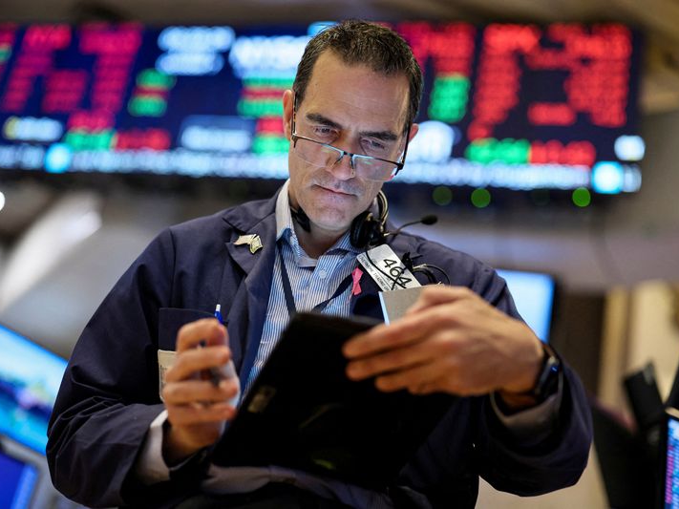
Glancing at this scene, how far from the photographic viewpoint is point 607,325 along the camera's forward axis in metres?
5.07

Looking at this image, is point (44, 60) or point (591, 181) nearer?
point (591, 181)

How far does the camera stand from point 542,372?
127cm

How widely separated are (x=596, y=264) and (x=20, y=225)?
3.25 metres

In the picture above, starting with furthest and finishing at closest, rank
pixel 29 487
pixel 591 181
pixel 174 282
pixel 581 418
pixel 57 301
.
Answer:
1. pixel 57 301
2. pixel 591 181
3. pixel 29 487
4. pixel 174 282
5. pixel 581 418

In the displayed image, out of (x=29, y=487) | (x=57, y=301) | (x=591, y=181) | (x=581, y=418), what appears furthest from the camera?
(x=57, y=301)

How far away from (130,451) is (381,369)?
18.2 inches

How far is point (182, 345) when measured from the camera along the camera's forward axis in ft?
3.93

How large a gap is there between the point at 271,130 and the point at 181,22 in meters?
1.21

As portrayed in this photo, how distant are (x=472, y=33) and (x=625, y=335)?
7.01 feet

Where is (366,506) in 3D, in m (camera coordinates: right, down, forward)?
(0.04, 0.42, 1.38)

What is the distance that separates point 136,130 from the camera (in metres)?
4.39

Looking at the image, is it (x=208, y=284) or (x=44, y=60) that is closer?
(x=208, y=284)

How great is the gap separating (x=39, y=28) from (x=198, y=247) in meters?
3.74

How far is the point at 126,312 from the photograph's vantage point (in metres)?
1.55

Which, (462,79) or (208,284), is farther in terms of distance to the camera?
(462,79)

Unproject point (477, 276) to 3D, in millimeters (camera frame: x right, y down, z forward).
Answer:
(275, 44, 1665)

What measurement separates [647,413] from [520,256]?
6.45 feet

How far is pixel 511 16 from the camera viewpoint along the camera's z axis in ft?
14.4

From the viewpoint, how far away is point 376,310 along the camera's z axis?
1585 millimetres

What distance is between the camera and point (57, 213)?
474cm

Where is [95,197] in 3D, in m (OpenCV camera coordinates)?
(-1.38, -0.32, 4.69)

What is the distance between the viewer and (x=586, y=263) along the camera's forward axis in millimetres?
4400
